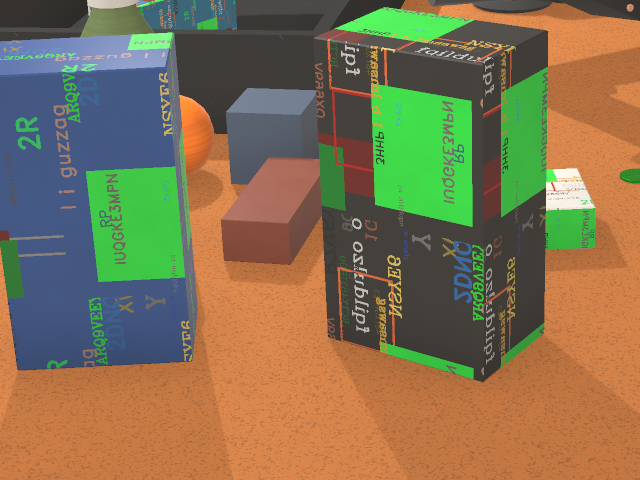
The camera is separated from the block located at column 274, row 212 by 92.7 cm.
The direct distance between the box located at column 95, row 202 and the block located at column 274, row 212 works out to 17.1 cm.
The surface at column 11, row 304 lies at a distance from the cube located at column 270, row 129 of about 27.7 cm.
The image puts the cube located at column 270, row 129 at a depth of 102.3 cm.
